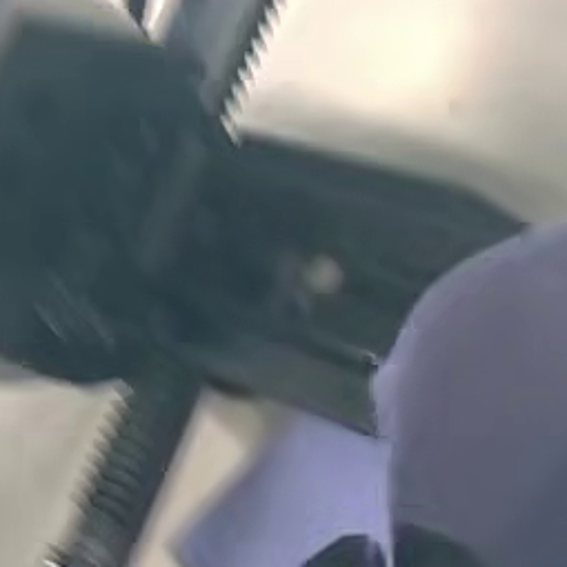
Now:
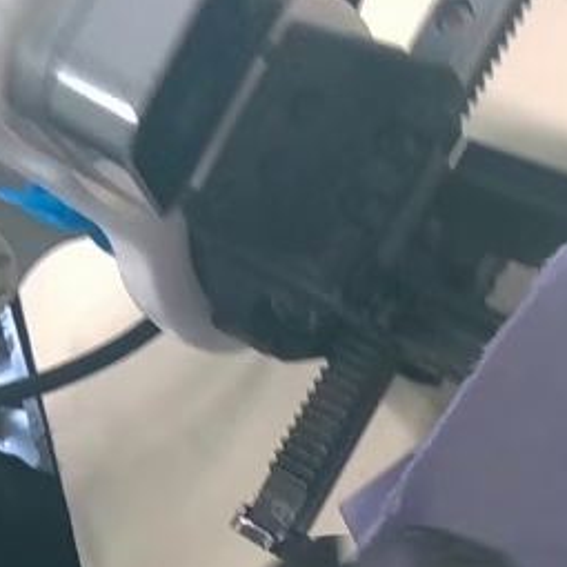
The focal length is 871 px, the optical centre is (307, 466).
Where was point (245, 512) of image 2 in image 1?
[53, 555]
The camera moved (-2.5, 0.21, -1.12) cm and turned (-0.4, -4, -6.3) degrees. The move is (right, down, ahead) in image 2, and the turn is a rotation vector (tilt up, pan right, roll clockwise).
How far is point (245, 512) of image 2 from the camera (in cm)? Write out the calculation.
Same point in image 1: (53, 555)
Lens distortion: small
With the camera's turn undone = (53, 555) rotated by (0.4, 4, 6.3) degrees = (110, 523)
Parallax in x = 110 - 245 = -135 px
Pixels from centre = 110 - 307 = -197 px
Depth = (focal length · move right - pixels from centre · move ahead) / parallax = (871 · (-2.5) - (-197) · (-1.12)) / (-135) = (-2177.5 - 220.64) / (-135) = -2398.14 / (-135) = 17.8 cm
